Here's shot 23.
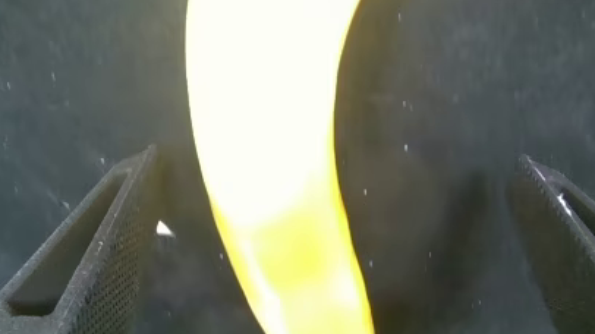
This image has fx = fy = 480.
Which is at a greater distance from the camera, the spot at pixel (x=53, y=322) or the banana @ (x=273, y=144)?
banana @ (x=273, y=144)
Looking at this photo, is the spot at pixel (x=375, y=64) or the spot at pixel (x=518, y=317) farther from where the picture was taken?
spot at pixel (x=518, y=317)
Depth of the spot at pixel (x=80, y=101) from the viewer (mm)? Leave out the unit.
129
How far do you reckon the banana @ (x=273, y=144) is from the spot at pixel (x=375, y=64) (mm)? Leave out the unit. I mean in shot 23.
43
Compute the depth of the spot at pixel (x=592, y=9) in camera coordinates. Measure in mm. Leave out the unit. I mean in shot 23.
127
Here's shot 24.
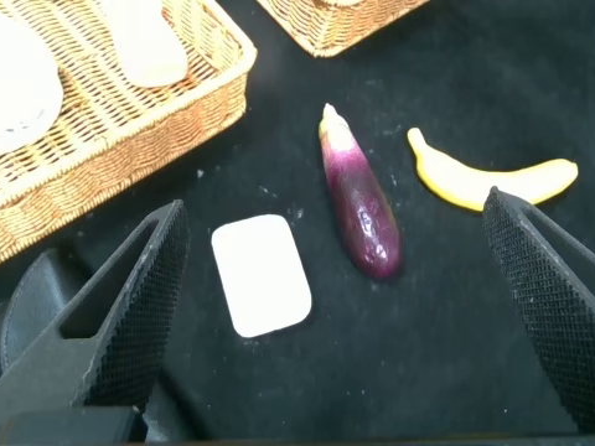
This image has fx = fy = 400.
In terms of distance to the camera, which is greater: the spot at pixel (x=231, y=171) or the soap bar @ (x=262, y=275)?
spot at pixel (x=231, y=171)
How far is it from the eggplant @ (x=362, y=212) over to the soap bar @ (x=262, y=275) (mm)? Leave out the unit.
93
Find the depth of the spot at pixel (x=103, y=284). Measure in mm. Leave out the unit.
85
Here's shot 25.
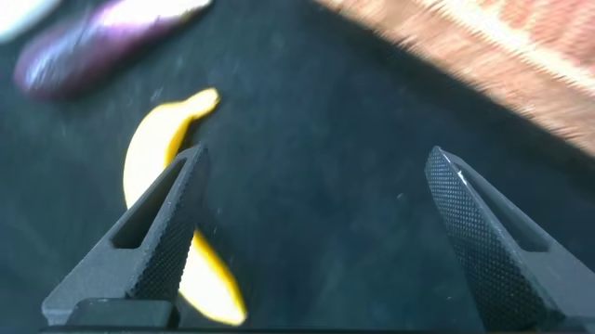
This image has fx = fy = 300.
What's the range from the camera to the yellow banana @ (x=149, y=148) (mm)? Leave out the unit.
238
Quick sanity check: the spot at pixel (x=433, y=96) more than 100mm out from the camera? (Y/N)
Y
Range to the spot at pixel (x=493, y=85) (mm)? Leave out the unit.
221
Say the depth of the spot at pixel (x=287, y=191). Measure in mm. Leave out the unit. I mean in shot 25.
250
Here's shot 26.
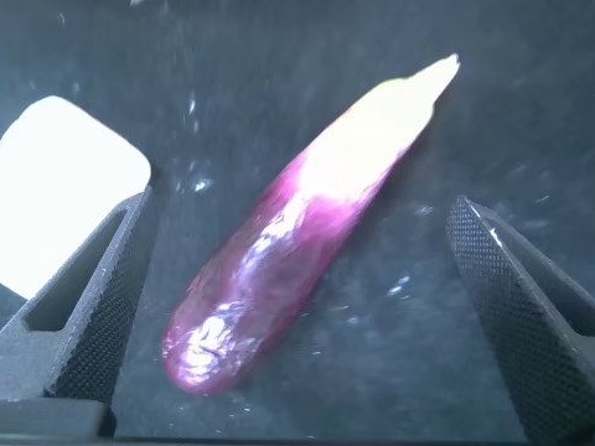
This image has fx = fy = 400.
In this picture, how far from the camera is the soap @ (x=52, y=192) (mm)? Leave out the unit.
168
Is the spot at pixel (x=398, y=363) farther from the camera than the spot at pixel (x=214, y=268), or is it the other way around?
spot at pixel (x=398, y=363)
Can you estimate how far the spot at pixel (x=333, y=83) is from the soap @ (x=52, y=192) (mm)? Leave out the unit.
131
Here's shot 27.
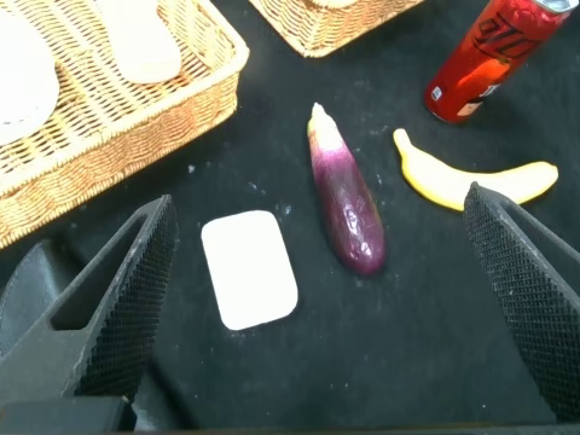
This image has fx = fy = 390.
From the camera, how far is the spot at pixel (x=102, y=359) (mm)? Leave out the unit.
74
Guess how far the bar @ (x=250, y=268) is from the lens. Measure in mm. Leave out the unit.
294
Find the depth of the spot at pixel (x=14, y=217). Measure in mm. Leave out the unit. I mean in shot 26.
170
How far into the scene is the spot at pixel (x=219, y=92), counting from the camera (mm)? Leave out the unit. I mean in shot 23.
101
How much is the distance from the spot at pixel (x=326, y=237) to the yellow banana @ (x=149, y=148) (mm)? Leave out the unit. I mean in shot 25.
159
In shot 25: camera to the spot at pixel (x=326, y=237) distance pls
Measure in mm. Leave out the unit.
246
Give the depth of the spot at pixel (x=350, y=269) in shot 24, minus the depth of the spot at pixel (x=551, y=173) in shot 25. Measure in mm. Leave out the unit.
104
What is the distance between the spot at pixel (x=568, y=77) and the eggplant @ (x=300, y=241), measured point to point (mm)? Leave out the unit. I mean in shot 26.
129
